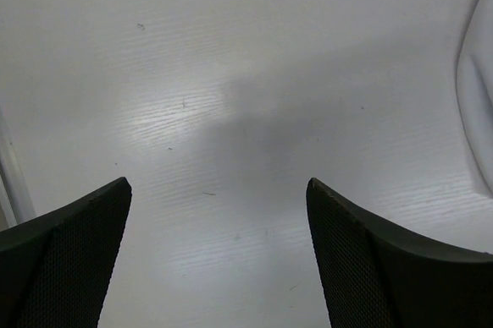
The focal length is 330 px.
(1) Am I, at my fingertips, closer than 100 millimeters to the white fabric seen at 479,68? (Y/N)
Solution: N
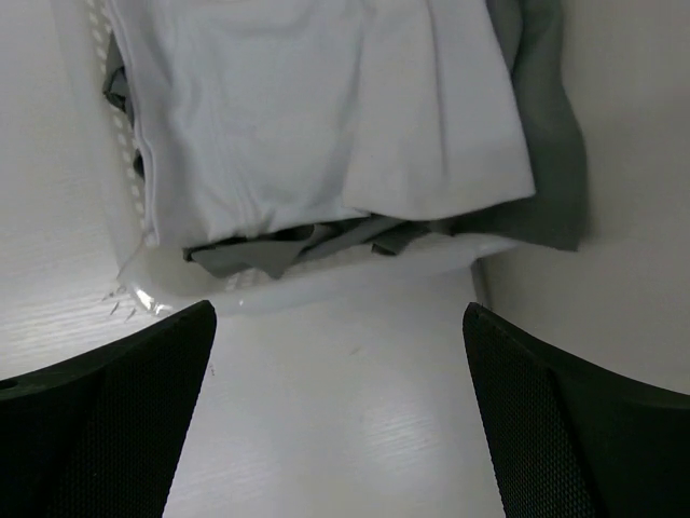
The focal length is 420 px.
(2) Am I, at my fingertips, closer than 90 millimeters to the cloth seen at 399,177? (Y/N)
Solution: N
